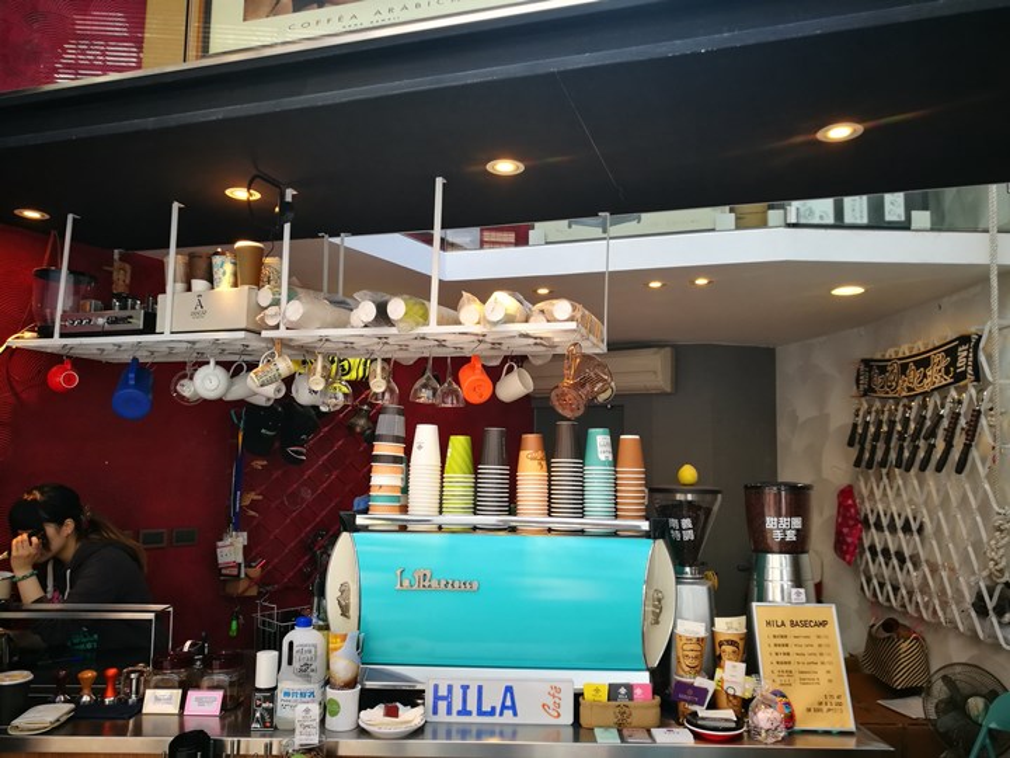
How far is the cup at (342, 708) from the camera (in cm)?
194.5
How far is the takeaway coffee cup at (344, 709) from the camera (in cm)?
194.5
